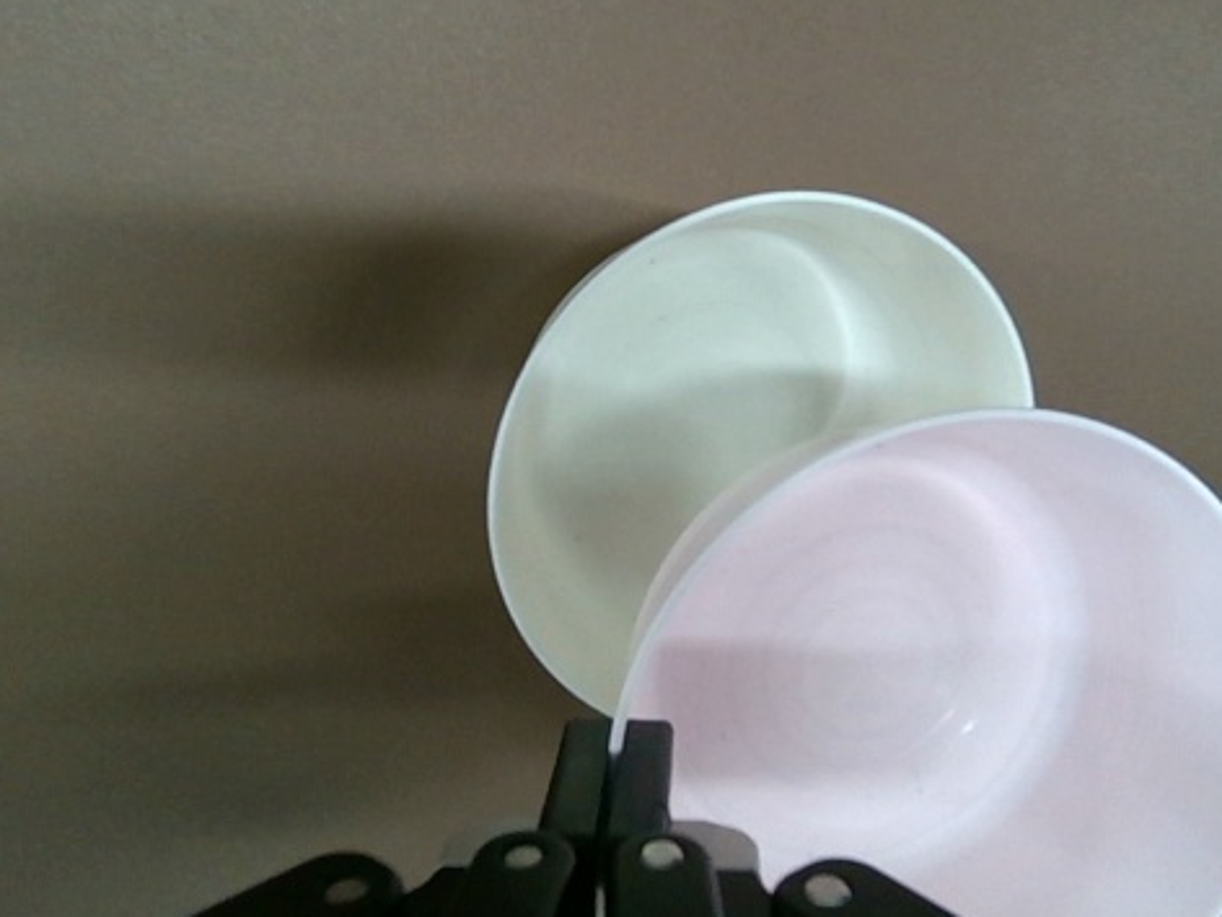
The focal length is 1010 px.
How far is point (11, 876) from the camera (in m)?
0.24
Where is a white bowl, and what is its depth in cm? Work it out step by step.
Position in the image: (697, 415)
Edges: (494, 570), (944, 242)
Size in the image = √((944 - 494)² + (570 - 242)²) = 557 px
Physical size ≈ 13.3 cm
Distance from the camera = focal length · physical size / size in the image = 1010 · 13.3 / 557 = 24.1 cm
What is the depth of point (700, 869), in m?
0.12
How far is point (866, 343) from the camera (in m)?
0.25
